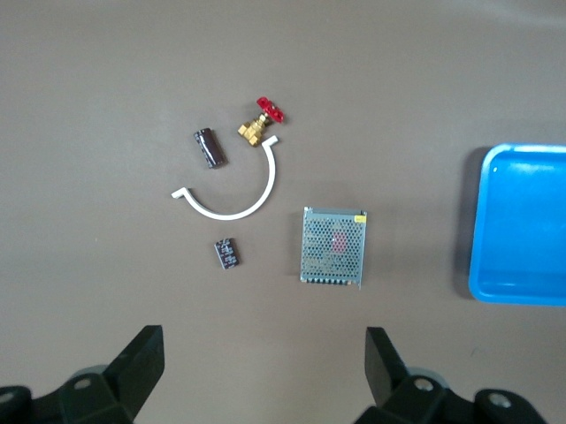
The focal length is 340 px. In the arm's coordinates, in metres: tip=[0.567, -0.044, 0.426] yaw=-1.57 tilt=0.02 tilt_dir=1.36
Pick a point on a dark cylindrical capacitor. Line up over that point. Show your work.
Dark cylindrical capacitor: at (215, 158)
Going straight down, the gripper lands at: (284, 230)
Error right in the picture ≈ -0.111 m
Error up in the picture ≈ 0.124 m
Picture right, in the arm's axes = (cos(yaw), sin(yaw)) = (cos(-1.57), sin(-1.57)) = (0.001, -1.000)
Picture up, in the arm's axes = (-sin(yaw), cos(yaw)) = (1.000, 0.001)
Move = error right × picture right + error up × picture up = -0.111 × (0.001, -1.000) + 0.124 × (1.000, 0.001) = (0.124, 0.111) m
Target = tip + move = (0.567, -0.044) + (0.124, 0.111) = (0.691, 0.067) m
Distance to move = √(0.124² + 0.111²) = 0.166 m
Lined up to begin with (within 0.02 m)? 0.166 ≥ 0.02, so no
